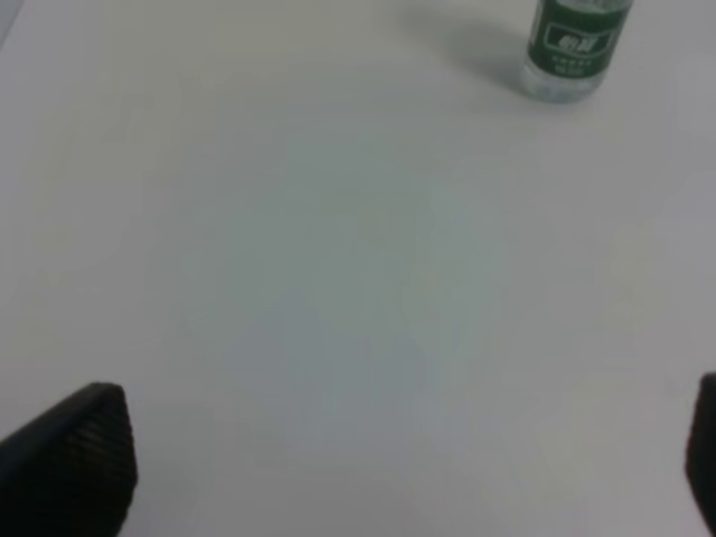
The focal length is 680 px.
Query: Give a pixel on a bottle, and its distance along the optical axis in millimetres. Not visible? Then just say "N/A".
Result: (571, 46), 417 millimetres
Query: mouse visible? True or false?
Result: False.
